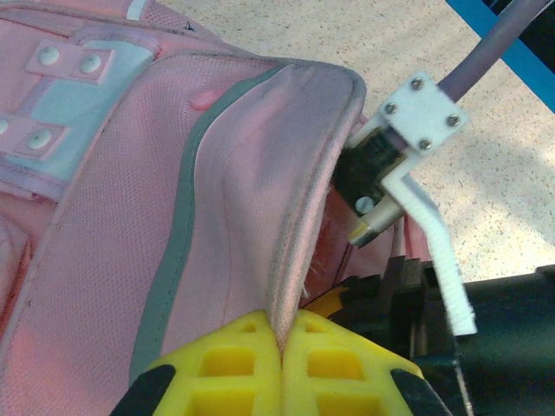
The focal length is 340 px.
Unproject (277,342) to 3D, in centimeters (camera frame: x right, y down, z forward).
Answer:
(0.0, 2.9, 7.3)

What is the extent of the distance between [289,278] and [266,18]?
0.390m

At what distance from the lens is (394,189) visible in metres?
0.100

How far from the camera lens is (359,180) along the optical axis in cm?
10.9

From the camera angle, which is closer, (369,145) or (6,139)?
(369,145)

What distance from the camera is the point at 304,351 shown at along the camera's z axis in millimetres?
70

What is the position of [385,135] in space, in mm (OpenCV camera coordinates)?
(33, -22, 102)

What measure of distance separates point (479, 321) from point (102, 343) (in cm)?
14.7

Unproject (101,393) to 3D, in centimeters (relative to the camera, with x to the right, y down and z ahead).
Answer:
(-7.5, 7.9, 14.2)

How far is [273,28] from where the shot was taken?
39.0 centimetres

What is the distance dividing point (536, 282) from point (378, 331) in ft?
0.171

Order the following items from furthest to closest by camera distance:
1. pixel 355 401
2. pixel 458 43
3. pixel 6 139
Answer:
pixel 458 43 > pixel 6 139 > pixel 355 401

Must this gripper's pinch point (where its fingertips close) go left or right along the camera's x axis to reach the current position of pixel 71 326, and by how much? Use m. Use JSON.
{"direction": "left", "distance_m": 0.092}

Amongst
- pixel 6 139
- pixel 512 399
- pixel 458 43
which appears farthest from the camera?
pixel 458 43

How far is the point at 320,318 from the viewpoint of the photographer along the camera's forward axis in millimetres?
85

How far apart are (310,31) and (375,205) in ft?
1.179

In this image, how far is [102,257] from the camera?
6.11 inches

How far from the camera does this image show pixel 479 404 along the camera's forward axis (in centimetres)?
9.5

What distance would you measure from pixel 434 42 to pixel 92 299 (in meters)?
0.482

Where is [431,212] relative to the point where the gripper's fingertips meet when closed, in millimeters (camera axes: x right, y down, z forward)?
(43, -33, 4)

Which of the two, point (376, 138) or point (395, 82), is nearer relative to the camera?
point (376, 138)

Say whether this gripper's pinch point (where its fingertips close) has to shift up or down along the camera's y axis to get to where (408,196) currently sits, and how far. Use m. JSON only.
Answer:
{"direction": "up", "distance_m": 0.038}

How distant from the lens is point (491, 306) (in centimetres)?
10.4

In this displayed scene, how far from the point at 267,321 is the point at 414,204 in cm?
5.4

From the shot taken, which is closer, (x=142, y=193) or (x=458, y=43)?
(x=142, y=193)

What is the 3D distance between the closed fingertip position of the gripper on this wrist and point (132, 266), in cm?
9.1

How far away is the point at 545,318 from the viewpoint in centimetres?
9.6
